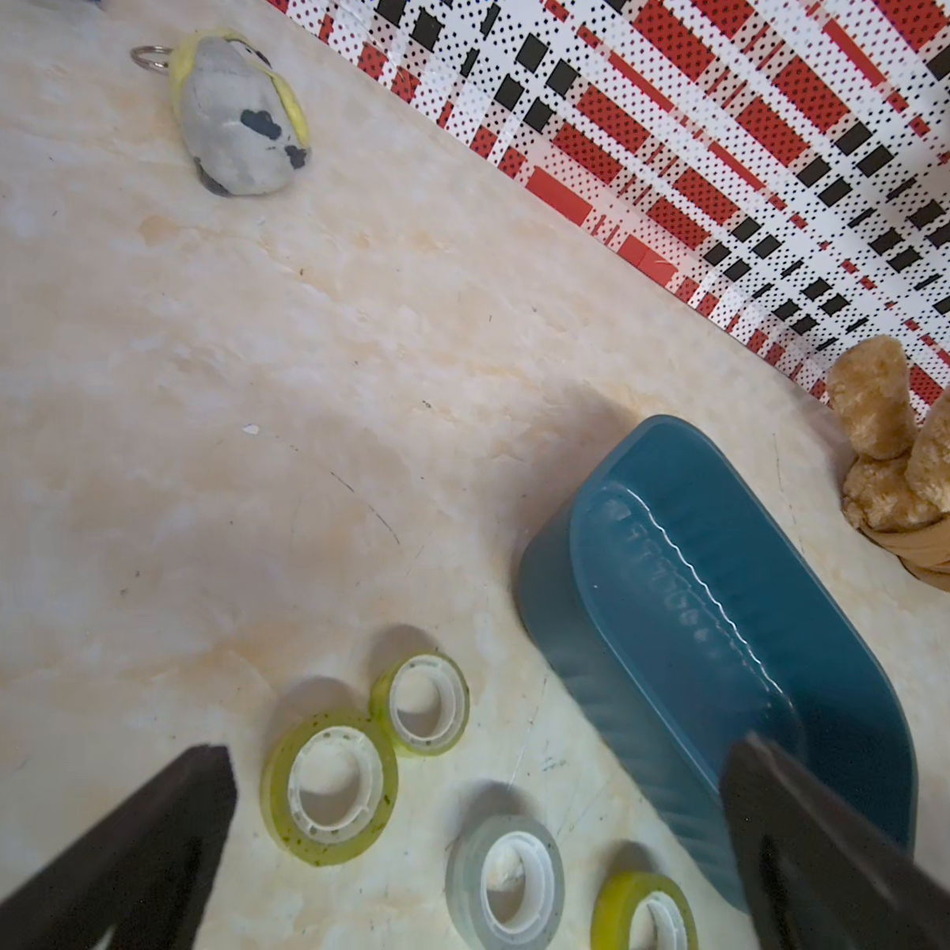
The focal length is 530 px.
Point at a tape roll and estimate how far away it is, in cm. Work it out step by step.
Pixel: (322, 839)
Opposite edges: (275, 748), (386, 823)
Size in pixels = √((386 − 275)² + (823 − 748)²) = 134 px
True size ≈ 4.9 cm
Distance = focal length × true size ÷ size in pixels = 530 × 4.9 ÷ 134 = 19.4 cm
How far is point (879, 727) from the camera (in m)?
0.327
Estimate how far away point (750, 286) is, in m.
0.575
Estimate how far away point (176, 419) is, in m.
0.235
